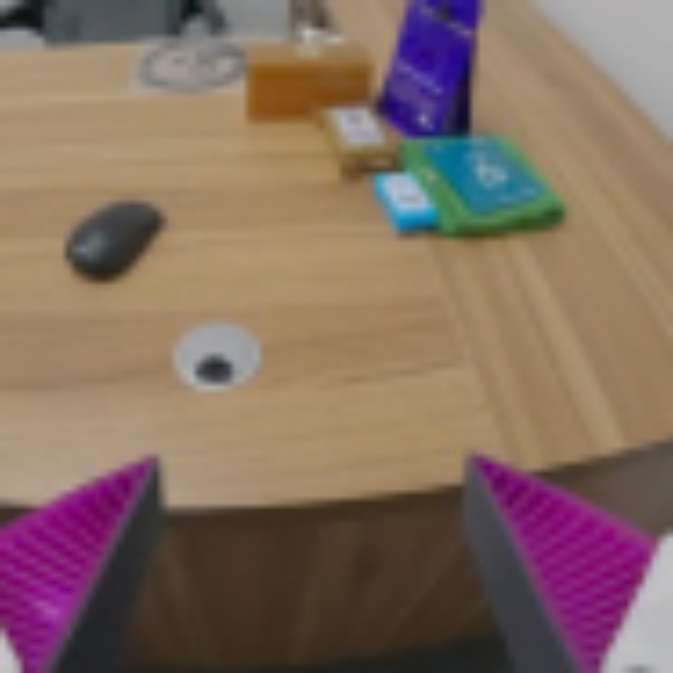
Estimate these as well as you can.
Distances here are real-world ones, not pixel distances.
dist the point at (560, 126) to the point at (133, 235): 600 millimetres
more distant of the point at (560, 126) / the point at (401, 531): the point at (560, 126)
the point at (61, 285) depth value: 536 millimetres
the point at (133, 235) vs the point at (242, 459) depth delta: 110 millimetres
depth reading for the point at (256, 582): 574 millimetres
